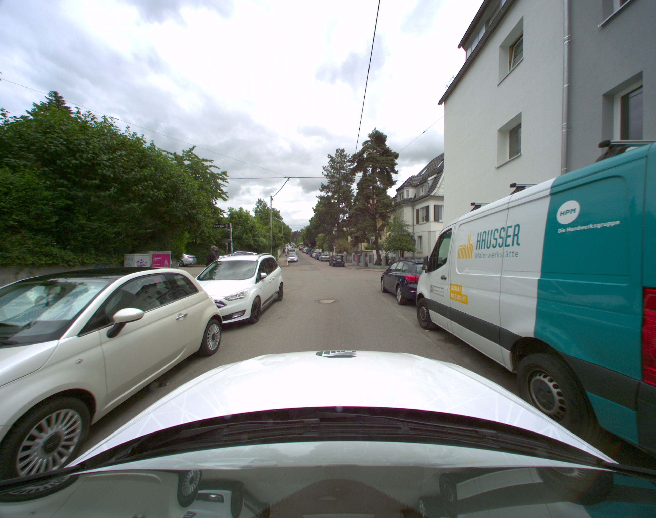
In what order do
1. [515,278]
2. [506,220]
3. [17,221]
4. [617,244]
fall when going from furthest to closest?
1. [17,221]
2. [506,220]
3. [515,278]
4. [617,244]

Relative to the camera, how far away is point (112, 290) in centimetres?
246

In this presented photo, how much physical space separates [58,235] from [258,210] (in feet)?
204

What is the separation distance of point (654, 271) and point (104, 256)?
10610mm

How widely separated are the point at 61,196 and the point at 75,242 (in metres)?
1.27

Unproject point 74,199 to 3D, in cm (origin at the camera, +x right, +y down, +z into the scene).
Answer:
(-689, -153, 656)

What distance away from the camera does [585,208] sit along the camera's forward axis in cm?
190

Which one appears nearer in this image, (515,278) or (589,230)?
(589,230)

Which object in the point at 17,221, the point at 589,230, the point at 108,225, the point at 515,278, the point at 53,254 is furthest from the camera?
the point at 108,225

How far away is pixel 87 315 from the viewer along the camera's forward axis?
219cm

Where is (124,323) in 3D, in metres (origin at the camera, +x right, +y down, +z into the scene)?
(-2.03, 0.64, 2.40)

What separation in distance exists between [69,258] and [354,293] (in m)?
8.78

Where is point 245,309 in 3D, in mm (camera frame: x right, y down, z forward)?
(-1919, 1133, 5400)

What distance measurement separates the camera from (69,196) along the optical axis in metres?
6.31

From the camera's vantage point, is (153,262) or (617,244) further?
(153,262)

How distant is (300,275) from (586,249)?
16955 millimetres

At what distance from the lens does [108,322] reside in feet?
7.58

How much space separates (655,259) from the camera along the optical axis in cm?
146

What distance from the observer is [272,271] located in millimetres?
7818

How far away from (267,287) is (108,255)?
5.09 metres

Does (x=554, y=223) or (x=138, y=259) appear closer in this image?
(x=554, y=223)

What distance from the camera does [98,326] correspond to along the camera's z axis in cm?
227

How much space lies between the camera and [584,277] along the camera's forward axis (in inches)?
73.0
